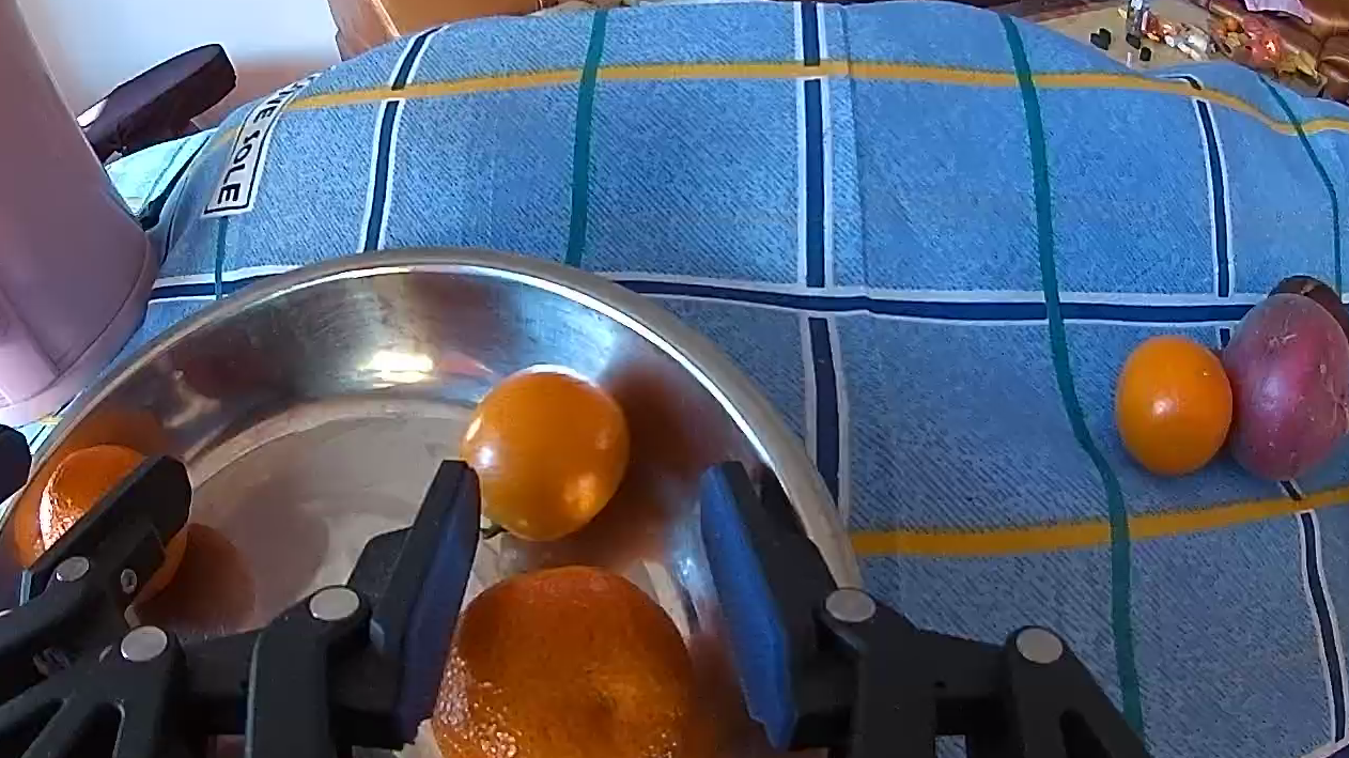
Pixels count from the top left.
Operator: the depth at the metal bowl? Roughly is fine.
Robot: Roughly 194 mm
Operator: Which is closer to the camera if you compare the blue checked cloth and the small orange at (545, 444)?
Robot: The small orange
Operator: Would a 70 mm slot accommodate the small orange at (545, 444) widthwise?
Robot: Yes
